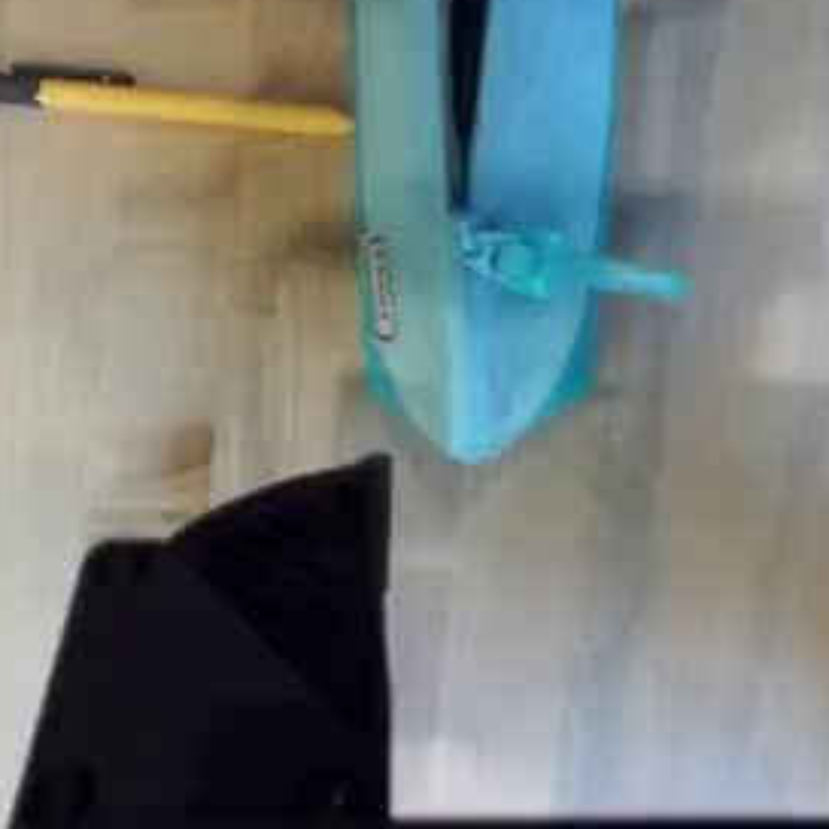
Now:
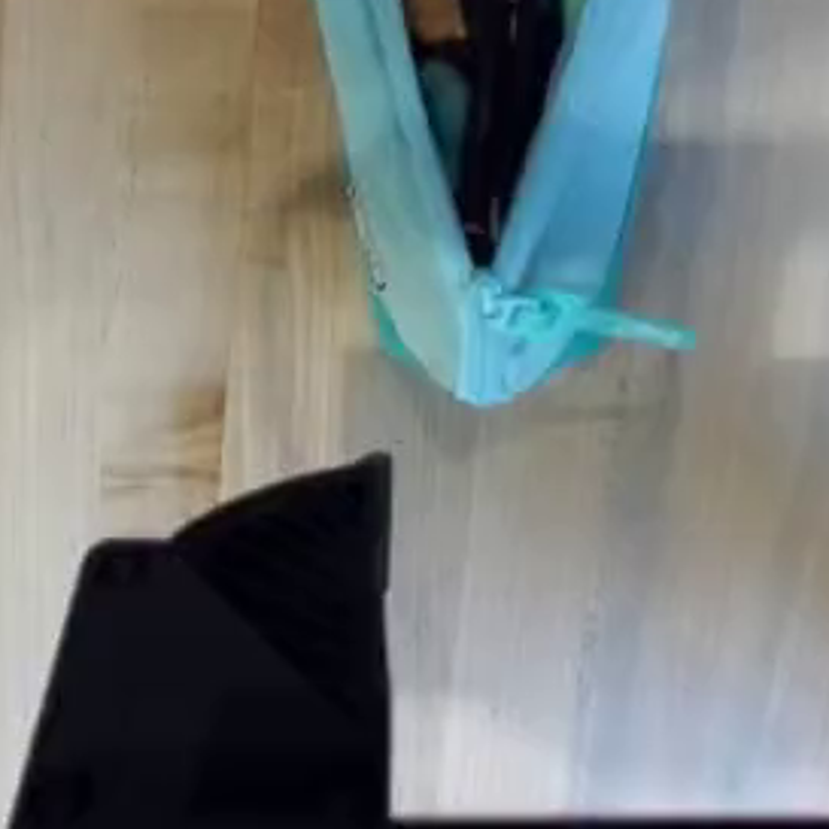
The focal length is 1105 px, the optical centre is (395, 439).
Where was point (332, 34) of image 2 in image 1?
moved
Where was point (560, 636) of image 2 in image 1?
[548, 679]
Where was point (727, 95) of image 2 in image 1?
[706, 151]
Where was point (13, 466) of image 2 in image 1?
[2, 512]
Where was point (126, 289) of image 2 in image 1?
[116, 337]
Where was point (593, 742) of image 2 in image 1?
[580, 788]
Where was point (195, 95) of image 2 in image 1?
[187, 148]
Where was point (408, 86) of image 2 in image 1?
moved
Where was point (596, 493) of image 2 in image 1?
[582, 536]
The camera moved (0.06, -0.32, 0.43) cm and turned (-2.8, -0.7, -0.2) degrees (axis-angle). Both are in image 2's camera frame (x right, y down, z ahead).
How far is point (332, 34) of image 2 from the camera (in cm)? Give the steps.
Match in image 1: it moved, so can't triangulate
Depth ~ 29.7 cm
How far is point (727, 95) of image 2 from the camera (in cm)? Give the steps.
Match in image 1: (706, 151)
Lens distortion: small
Corrected for the turn = (706, 151) rotated by (2.8, 0.7, 0.2) degrees = (726, 93)
Shift in y = 93 - 95 = -2 px, too small to triangulate
Depth ~ 36.7 cm
